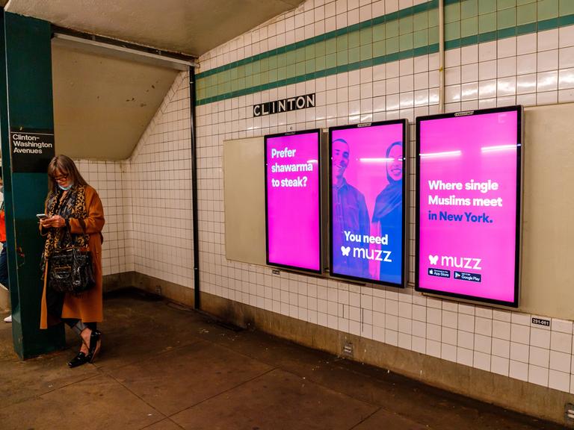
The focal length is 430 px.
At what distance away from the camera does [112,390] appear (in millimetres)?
3689

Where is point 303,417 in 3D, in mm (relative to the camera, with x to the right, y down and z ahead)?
(126, 1521, 3221)

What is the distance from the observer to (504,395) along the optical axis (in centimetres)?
324

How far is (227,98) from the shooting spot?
528cm

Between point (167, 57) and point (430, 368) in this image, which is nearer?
point (430, 368)

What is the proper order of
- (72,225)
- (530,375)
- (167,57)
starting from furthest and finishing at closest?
(167,57), (72,225), (530,375)

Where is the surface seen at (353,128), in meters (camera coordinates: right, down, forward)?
(0.59, -0.78, 3.82)

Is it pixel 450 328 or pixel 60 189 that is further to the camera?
pixel 60 189

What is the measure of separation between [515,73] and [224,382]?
11.1 ft

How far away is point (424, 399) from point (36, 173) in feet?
13.7

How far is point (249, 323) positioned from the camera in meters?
5.18

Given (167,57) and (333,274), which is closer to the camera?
(333,274)

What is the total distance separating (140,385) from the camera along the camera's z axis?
12.3ft

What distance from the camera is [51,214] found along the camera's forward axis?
161 inches

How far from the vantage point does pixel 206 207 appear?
5.69 metres

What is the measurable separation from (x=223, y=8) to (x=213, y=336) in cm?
356

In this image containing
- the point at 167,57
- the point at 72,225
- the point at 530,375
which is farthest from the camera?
the point at 167,57

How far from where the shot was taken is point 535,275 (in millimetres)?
2959

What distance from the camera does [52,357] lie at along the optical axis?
4379 mm

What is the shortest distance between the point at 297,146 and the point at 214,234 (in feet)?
6.42

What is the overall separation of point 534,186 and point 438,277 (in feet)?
3.12

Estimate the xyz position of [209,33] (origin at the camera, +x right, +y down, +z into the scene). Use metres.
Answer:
(-0.89, -2.10, 4.96)

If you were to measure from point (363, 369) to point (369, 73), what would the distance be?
8.91 feet
